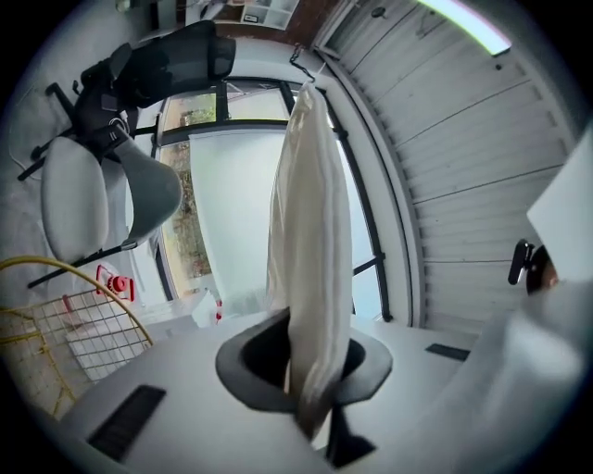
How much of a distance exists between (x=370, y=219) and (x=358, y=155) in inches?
33.65

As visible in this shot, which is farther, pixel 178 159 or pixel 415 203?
pixel 415 203

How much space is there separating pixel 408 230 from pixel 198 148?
224.0 centimetres

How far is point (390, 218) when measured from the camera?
1.363 m

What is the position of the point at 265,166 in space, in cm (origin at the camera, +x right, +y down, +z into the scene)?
(-29.1, -65.7, 120.0)

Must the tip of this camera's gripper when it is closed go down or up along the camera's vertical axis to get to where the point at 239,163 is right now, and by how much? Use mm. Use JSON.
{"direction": "up", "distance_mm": 713}

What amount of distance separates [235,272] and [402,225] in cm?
172.7

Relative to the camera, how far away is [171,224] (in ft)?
3.018

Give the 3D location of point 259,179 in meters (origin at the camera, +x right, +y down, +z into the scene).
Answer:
(-0.329, -0.516, 1.173)

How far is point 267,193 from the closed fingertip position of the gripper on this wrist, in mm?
1193

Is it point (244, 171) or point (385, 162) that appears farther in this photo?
point (385, 162)

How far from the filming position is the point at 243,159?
1.130 meters

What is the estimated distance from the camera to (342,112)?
5.236 ft

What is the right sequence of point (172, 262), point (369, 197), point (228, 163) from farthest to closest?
point (369, 197) > point (228, 163) > point (172, 262)

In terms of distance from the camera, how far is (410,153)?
3.915ft

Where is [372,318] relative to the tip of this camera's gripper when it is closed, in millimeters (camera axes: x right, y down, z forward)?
(956, 994, 1410)

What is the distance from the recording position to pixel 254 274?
108.8 cm

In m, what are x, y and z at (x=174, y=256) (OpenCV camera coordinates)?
(-0.978, 0.162, 0.905)

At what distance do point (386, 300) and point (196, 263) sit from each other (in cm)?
209.1

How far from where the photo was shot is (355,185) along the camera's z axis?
1567mm

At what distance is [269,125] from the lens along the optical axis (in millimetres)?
1193

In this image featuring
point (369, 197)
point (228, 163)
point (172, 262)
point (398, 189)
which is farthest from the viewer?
point (369, 197)

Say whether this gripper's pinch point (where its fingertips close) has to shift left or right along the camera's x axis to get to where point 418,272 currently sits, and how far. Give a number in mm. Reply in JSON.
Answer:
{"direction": "right", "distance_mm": 1331}

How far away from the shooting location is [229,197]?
107.1 cm

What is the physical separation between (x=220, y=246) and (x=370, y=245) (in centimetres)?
157.2

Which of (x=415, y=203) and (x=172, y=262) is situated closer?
(x=172, y=262)

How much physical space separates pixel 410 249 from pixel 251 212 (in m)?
1.663
